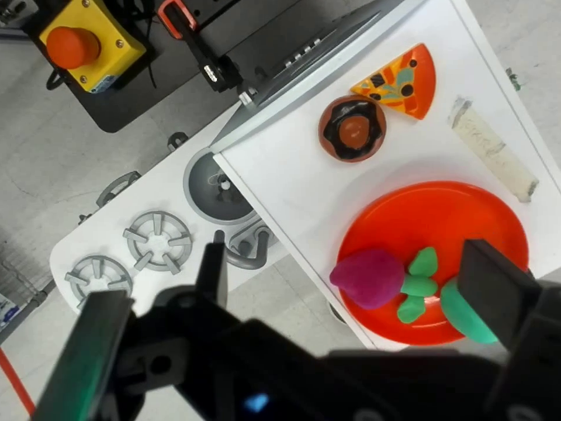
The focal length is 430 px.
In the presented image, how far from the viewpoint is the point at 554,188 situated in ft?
1.356

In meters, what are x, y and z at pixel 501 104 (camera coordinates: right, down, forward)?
(0.196, -0.094, 0.387)

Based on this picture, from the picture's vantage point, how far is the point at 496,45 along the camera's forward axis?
1.123 meters

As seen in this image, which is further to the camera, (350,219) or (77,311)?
(77,311)

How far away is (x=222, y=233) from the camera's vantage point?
75.6cm

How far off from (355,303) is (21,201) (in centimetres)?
123.8

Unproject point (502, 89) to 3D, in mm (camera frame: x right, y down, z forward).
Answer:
(195, -107, 383)

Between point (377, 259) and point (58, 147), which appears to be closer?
point (377, 259)

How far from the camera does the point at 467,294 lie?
6.25 inches

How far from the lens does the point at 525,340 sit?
0.093 m

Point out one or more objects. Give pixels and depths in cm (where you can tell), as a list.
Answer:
- toy pizza slice (405, 81): 36.8 cm
- toy donut (352, 131): 37.7 cm
- tape strip (497, 149): 40.2 cm
- green plushie (464, 313)

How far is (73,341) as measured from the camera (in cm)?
9.4

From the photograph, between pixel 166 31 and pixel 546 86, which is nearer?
pixel 166 31

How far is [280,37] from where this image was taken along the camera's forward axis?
1085mm

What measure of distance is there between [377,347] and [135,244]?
0.550m

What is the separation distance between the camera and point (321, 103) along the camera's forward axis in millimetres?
394

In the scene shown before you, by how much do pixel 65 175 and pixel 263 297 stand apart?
2.396 ft
